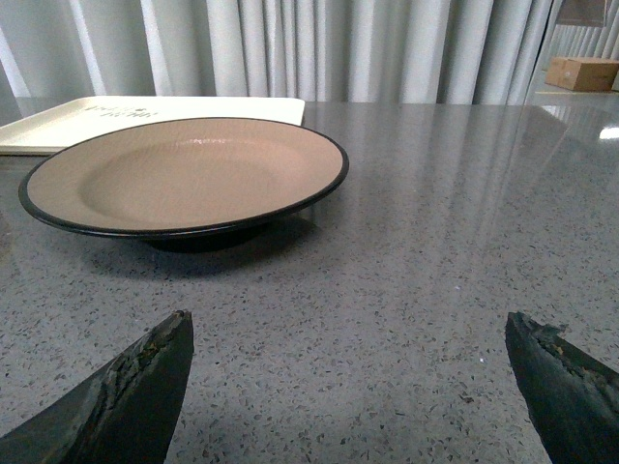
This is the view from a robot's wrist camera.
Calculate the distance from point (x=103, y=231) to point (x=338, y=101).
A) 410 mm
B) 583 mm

B) 583 mm

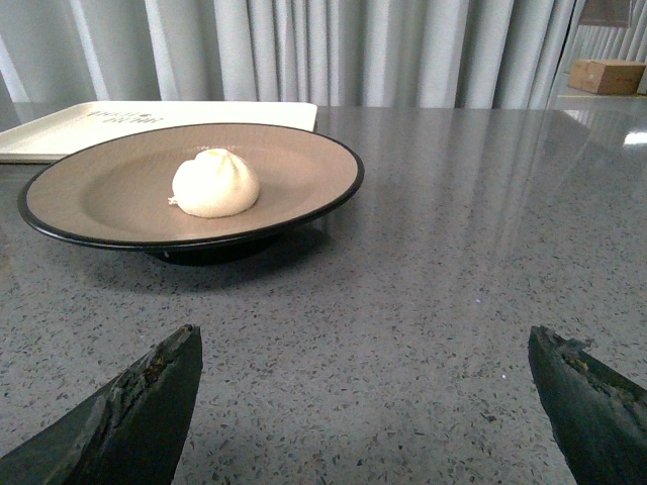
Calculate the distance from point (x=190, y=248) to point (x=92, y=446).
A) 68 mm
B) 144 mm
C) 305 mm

B) 144 mm

